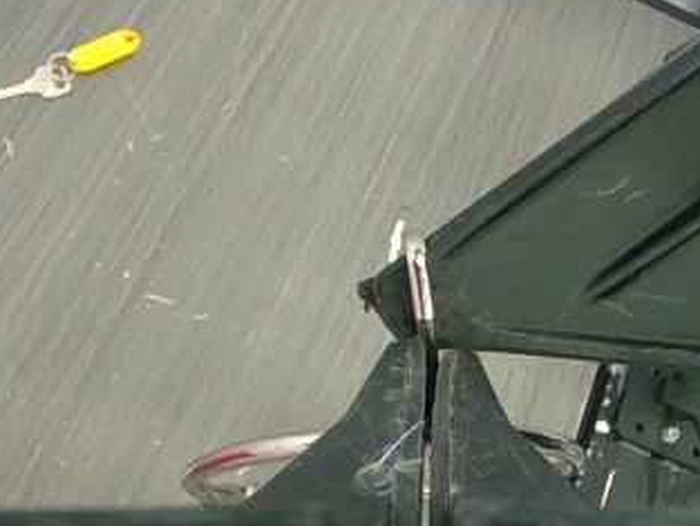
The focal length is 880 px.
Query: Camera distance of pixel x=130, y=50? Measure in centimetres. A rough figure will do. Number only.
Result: 59
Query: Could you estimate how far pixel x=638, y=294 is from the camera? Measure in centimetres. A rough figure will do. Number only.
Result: 14
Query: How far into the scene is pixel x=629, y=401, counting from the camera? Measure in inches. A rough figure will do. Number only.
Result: 21
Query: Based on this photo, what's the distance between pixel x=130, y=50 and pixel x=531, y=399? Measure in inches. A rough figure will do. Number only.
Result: 14
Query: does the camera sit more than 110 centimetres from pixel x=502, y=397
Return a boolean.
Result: false
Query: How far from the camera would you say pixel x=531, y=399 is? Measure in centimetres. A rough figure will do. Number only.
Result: 54
